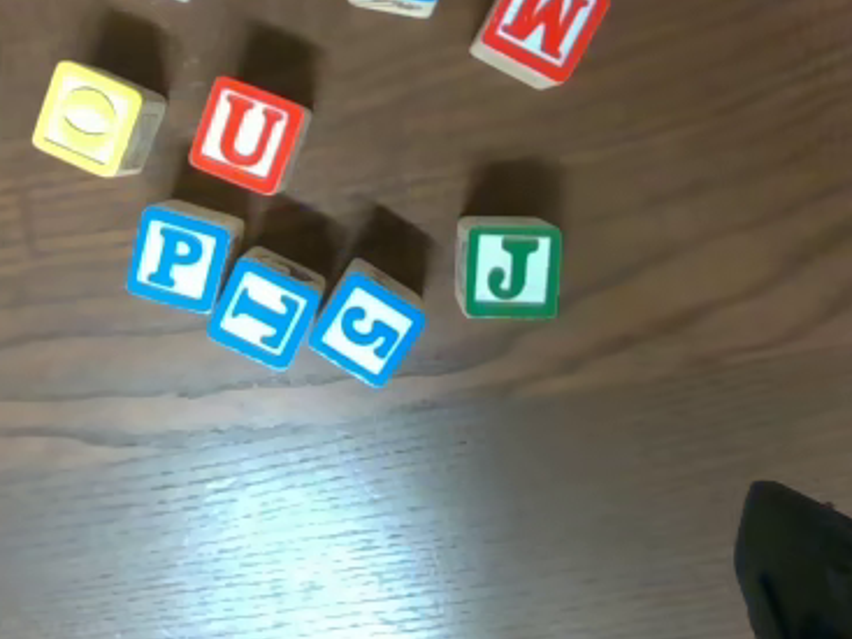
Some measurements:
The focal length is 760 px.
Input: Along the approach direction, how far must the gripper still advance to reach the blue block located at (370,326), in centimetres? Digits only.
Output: 15.1
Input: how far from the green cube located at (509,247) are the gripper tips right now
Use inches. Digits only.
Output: 6.5
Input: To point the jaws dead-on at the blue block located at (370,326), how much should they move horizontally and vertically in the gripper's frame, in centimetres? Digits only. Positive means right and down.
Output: (1.3, 4.3)
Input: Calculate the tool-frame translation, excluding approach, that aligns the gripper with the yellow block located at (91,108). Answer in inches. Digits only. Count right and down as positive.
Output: (-3.1, -1.0)
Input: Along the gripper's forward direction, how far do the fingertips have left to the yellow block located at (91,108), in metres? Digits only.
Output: 0.172
